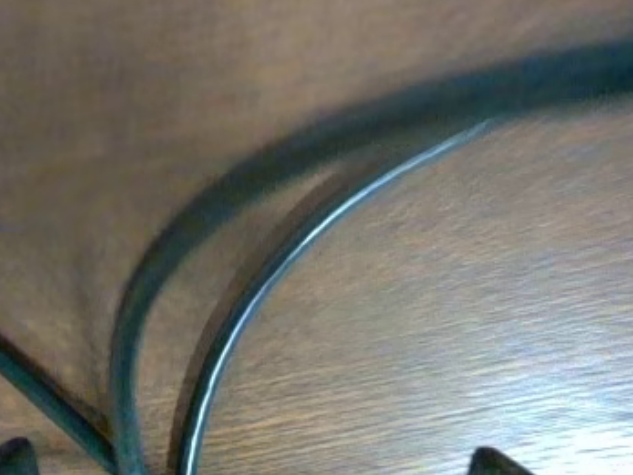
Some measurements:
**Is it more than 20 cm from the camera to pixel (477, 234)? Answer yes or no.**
no

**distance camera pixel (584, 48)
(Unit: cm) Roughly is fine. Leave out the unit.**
14

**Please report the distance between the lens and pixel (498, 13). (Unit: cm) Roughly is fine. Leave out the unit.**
14

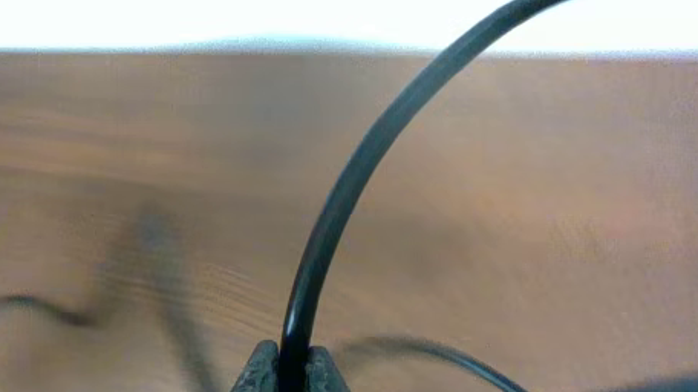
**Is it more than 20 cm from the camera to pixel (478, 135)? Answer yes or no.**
yes

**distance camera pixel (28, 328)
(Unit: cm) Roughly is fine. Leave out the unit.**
43

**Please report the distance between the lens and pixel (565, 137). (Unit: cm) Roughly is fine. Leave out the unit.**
35

